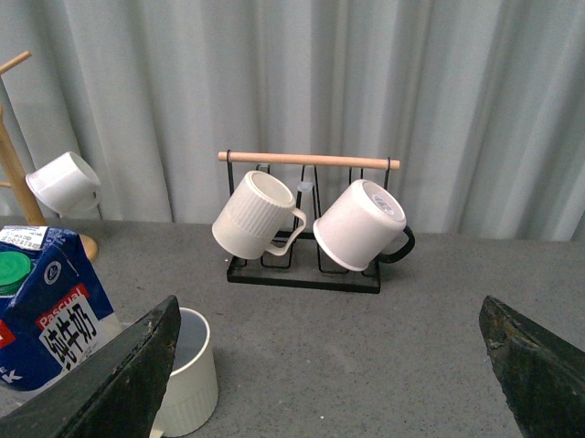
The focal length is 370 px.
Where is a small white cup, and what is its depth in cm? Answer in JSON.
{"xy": [366, 218], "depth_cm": 43.0}
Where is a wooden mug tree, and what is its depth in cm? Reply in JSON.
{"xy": [9, 157], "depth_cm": 49.3}
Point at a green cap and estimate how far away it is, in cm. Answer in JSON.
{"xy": [15, 264], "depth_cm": 21.0}
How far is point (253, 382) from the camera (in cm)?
39.5
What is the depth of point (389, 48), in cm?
52.5
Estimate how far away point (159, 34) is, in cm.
54.1
